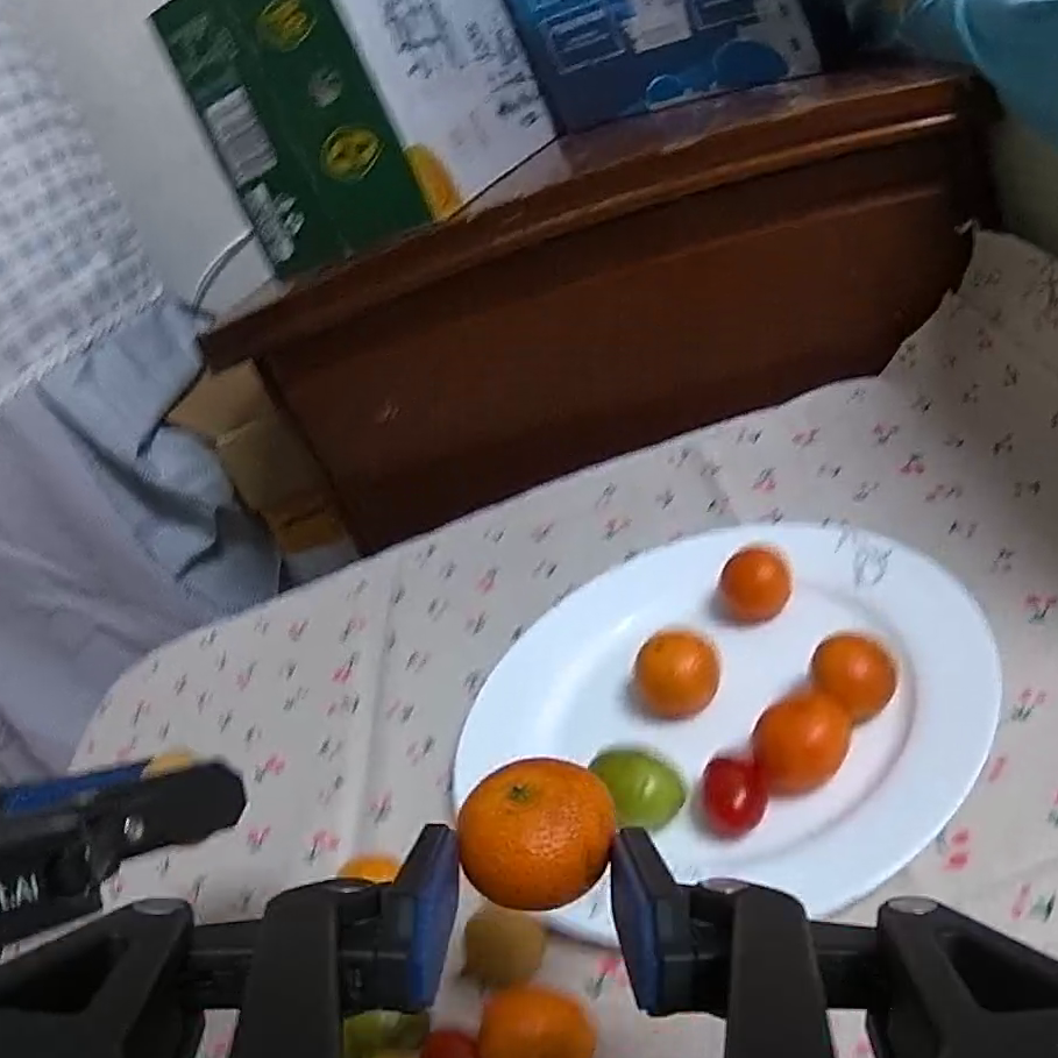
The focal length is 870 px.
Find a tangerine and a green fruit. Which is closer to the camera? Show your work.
Tangerine: pixel (538, 824), depth ≈ 14.2 cm
Green fruit: pixel (647, 793), depth ≈ 27.5 cm
Depths: 14.2 < 27.5
Closer: tangerine
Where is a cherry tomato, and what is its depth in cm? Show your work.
Location: (731, 782)
Edges: (734, 757), (734, 837)
Size in pixels = 837 - 757 = 80 px
Actual size ≈ 2.6 cm
Distance = focal length * actual size / size in pixels = 870 * 2.6 / 80 = 28.3 cm
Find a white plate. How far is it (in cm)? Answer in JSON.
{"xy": [556, 697], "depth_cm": 35.4}
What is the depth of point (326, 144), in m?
0.410
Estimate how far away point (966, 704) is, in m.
0.261
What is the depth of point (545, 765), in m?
0.152
